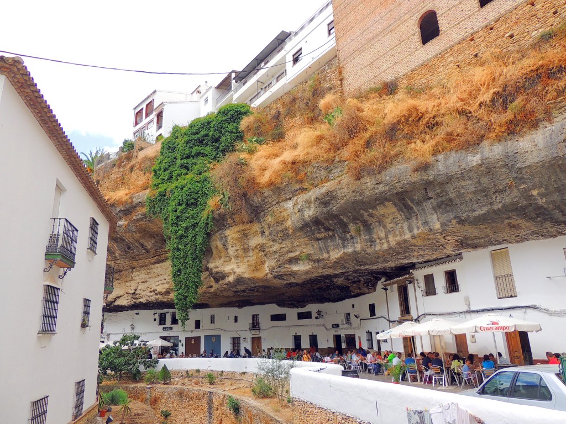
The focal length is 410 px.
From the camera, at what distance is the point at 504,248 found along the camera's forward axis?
43.8ft

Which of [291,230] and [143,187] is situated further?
[143,187]

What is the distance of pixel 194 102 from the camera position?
140 ft

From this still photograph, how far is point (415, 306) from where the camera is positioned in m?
17.0

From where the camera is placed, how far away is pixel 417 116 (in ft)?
45.4

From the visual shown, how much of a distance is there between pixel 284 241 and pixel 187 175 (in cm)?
928

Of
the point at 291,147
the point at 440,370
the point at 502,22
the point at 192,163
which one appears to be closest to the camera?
the point at 440,370

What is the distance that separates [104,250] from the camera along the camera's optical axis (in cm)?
1628

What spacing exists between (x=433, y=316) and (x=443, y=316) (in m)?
0.63

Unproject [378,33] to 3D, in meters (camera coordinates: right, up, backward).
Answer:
(4.41, 8.25, -19.05)

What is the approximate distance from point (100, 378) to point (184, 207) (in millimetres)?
10417

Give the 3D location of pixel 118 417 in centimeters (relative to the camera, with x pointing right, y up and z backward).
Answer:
(-733, -914, -1828)

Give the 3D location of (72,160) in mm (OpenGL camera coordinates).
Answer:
(-5756, 1414, -11266)

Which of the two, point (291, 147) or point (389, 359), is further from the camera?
point (291, 147)

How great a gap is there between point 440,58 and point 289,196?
8082mm

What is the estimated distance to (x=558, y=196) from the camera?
430 inches

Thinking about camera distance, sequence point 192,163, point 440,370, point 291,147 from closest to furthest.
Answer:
point 440,370 → point 291,147 → point 192,163

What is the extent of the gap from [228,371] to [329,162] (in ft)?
41.3

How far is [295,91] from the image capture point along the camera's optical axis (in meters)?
22.6

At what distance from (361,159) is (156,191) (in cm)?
1458

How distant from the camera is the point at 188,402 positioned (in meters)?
19.8

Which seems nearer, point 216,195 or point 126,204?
point 216,195

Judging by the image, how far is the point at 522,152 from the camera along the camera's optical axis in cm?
1083
